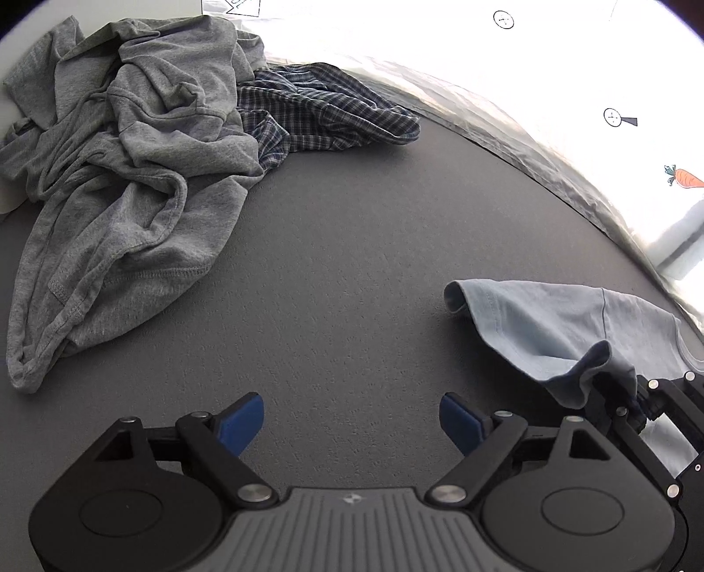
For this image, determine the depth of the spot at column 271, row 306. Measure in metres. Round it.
0.21m or so.
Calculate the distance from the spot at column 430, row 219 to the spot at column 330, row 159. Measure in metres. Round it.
That's roughly 0.12m.
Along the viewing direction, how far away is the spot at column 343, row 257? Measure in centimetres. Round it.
24cm or so.
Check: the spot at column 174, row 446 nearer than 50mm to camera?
No.
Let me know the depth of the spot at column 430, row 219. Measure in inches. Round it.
Somewhere near 11in.
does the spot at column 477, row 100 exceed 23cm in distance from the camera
Yes.
